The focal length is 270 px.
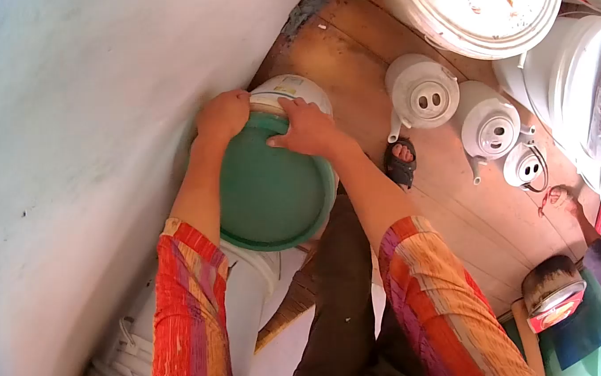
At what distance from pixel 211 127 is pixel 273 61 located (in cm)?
44.1

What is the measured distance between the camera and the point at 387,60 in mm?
673

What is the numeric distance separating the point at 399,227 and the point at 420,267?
50 millimetres

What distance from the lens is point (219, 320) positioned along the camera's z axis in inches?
10.45

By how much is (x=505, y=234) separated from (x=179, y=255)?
1242 mm

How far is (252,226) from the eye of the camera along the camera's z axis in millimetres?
549

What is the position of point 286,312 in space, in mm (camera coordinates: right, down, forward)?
(-55, 405, 824)

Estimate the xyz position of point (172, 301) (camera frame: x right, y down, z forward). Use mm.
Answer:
(-138, 120, 248)

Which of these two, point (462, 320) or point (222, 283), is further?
point (222, 283)

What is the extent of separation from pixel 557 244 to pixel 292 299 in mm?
1311

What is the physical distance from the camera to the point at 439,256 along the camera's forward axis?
241 millimetres

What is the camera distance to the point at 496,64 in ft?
1.85

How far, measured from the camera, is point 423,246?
24.7 centimetres

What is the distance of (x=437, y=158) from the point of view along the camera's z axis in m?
0.80

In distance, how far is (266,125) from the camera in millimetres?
434

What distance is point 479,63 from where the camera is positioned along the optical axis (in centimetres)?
61.1

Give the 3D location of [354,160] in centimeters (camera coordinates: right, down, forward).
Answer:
(7.0, -3.5, 34.7)

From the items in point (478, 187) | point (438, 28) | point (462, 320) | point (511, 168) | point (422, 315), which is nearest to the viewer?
point (462, 320)

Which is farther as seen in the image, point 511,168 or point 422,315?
point 511,168

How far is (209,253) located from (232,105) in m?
0.23

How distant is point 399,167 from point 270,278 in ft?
1.65

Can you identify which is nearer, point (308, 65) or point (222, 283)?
point (222, 283)

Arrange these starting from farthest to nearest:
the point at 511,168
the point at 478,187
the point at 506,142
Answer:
the point at 478,187, the point at 511,168, the point at 506,142
